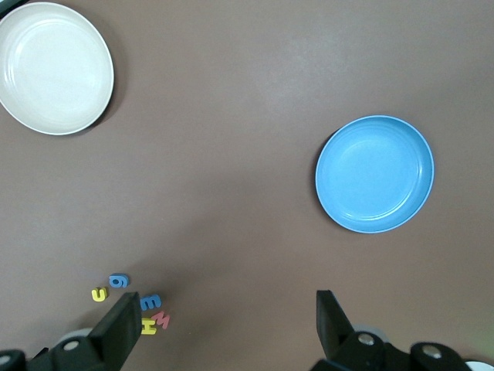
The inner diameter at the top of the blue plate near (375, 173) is 187 millimetres.
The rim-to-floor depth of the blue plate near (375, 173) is 20 millimetres.
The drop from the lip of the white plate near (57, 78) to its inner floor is 13 millimetres.
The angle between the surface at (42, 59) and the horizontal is 2 deg.
